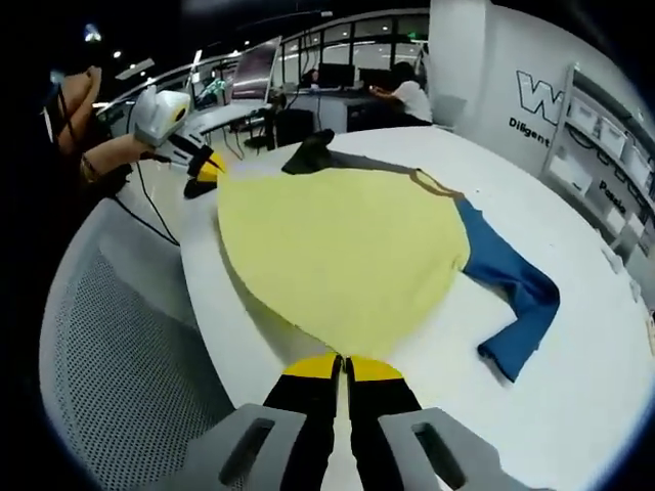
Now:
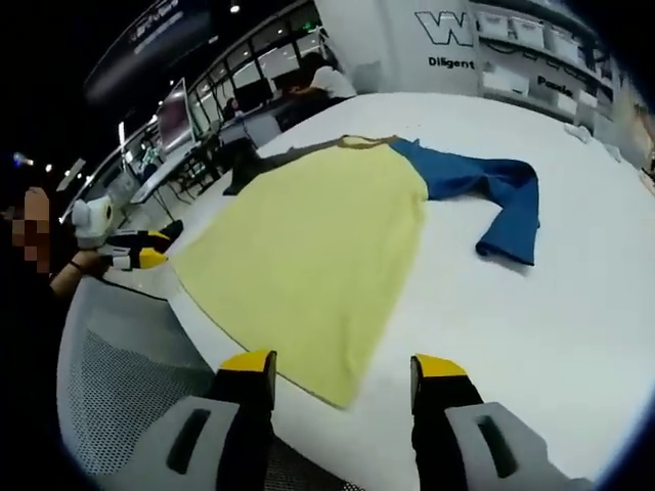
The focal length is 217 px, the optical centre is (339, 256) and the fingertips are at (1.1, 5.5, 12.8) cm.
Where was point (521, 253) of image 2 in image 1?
[509, 369]
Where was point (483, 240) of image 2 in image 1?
[486, 344]
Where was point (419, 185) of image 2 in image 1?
[462, 253]
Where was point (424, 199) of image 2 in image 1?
[458, 270]
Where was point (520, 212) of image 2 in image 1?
[528, 330]
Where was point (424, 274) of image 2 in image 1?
[428, 350]
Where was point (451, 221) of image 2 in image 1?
[471, 305]
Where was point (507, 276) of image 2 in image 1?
[490, 383]
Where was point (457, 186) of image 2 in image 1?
[491, 275]
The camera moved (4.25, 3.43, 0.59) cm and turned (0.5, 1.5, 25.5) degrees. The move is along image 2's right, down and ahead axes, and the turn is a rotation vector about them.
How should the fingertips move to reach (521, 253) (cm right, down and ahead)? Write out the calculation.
Match in image 1: (509, 369)
Lens distortion: too large to triangulate
Estimated depth ≈ 15.3 cm
Right of the camera ≈ 17.3 cm
Down from the camera ≈ -0.3 cm
Offset = (right, down, depth) − fingertips = (17.3, -0.3, 15.3) − (1.1, 5.5, 12.8) = (16.2, -5.8, 2.5) cm
Between the fingers? no
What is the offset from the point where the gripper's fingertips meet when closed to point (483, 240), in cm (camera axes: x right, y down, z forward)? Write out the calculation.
Match in image 1: (486, 344)
Lens distortion: too large to triangulate
Estimated depth ≈ 17.5 cm
Right of the camera ≈ 13.8 cm
Down from the camera ≈ -1.5 cm
Offset = (right, down, depth) − fingertips = (13.8, -1.5, 17.5) − (1.1, 5.5, 12.8) = (12.7, -7.0, 4.7) cm
Between the fingers? no
